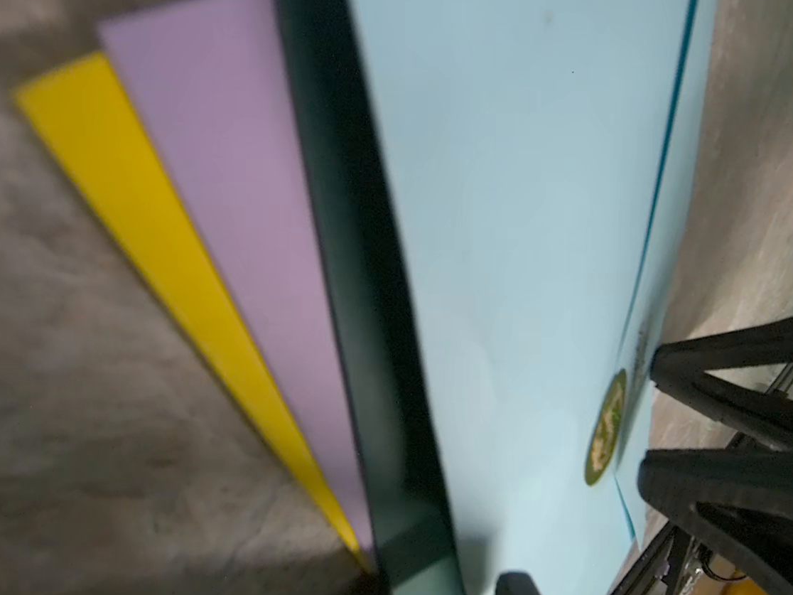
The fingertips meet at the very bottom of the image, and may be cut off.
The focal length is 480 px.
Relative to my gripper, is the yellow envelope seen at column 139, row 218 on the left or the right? left
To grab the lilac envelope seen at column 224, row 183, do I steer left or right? left
